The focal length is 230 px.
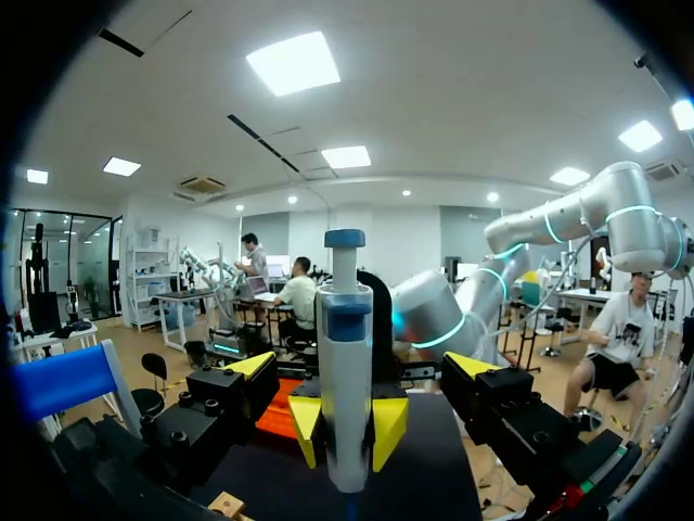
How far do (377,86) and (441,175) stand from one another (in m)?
2.322

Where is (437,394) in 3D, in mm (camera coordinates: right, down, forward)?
(235, 364, 582)

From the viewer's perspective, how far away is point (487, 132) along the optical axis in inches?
78.63

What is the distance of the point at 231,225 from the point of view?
229.33 inches

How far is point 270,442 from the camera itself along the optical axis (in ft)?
1.206

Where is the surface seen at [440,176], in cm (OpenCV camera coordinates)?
(138.9, -158.4, 345.2)

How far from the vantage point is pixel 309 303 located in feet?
7.725

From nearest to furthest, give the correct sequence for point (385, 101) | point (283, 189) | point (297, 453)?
1. point (297, 453)
2. point (385, 101)
3. point (283, 189)

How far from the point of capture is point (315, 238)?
218.01 inches

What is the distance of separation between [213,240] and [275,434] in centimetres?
602.8

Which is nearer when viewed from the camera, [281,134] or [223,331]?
[281,134]

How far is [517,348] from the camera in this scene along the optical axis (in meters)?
2.456

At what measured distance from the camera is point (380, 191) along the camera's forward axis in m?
4.245

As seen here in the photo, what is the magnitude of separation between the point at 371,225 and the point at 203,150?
3864mm

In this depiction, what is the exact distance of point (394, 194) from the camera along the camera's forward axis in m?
4.424

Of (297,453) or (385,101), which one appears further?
(385,101)

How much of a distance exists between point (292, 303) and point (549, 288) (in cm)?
411.1
